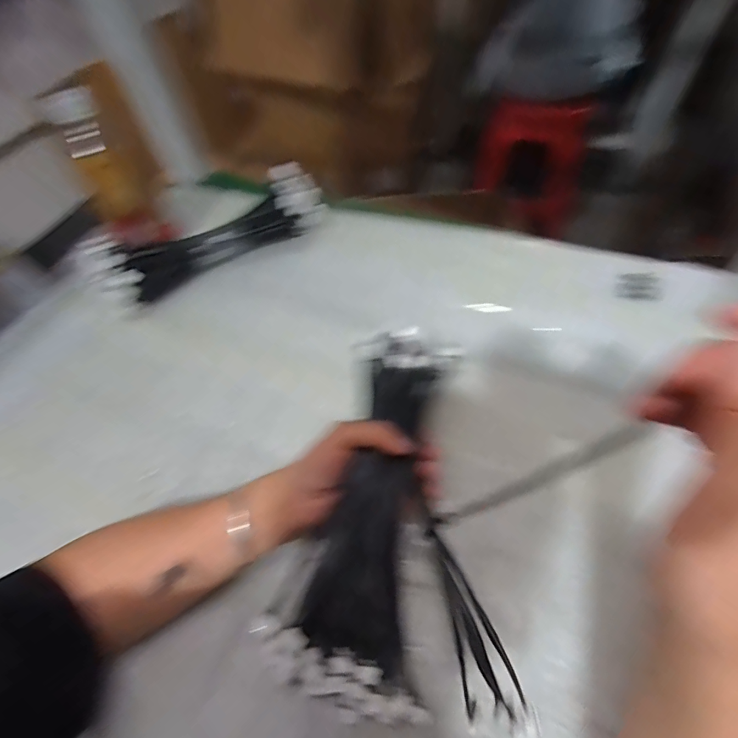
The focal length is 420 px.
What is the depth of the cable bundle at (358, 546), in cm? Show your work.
Endpoints: (383, 333), (351, 722)
Real span ≈ 29.0 cm
Span in pixels = sqrt((383 - 351)^2 + (722 - 333)^2) = 390 px
Depth = focal length * real span / span in pixels = 420 * 29.0 / 390 = 31.2 cm
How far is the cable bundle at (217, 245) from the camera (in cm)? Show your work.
Endpoints: (85, 279), (320, 191)
Real span ≈ 30.2 cm
Span in pixels = sqrt((320 - 85)^2 + (279 - 191)^2) = 251 px
Depth = focal length * real span / span in pixels = 420 * 30.2 / 251 = 50.5 cm
